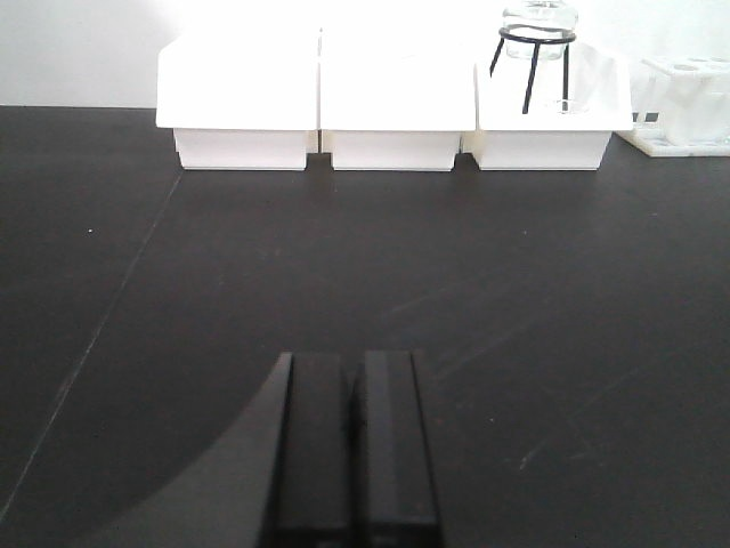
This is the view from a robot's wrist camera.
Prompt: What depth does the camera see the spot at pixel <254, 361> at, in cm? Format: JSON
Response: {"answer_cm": 34}

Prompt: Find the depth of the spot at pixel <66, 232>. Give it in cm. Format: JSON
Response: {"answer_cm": 46}

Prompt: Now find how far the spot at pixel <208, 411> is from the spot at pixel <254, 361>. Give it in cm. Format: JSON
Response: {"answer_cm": 4}

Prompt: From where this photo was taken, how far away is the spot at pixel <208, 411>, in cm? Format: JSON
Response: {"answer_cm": 30}

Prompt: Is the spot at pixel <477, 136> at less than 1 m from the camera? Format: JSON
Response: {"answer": true}

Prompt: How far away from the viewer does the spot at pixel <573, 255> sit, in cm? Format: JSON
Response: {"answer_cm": 45}

